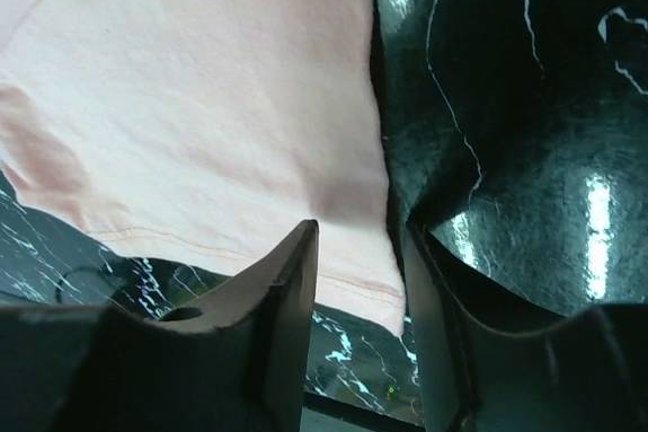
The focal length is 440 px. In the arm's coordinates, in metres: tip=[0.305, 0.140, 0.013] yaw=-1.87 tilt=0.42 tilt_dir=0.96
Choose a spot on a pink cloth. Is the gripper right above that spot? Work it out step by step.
Pink cloth: pixel (188, 112)
Going straight down, the gripper lands at: (364, 221)
Gap right in the image ~ -0.062 m
Gap up in the image ~ 0.031 m
Image right, in the arm's axes = (cos(yaw), sin(yaw)) = (cos(-1.87), sin(-1.87)) = (-0.295, -0.956)
Image up, in the arm's axes = (-sin(yaw), cos(yaw)) = (0.956, -0.295)
Move = gap right * image right + gap up * image up = -0.062 * (-0.295, -0.956) + 0.031 * (0.956, -0.295) = (0.048, 0.050) m
New position = tip + move = (0.305, 0.140) + (0.048, 0.050) = (0.353, 0.190) m
Distance to move = sqrt(0.048**2 + 0.050**2) = 0.069 m
Lined up (within 0.02 m)? 0.069 >= 0.02, so no
